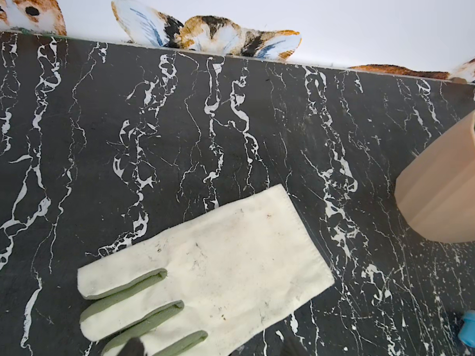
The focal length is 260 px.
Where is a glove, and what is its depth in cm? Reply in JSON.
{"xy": [201, 285], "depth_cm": 27.4}
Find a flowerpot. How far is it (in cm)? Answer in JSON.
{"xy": [454, 202], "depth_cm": 28.2}
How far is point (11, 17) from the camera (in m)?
0.375
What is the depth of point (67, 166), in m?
0.307
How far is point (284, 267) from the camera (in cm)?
30.0
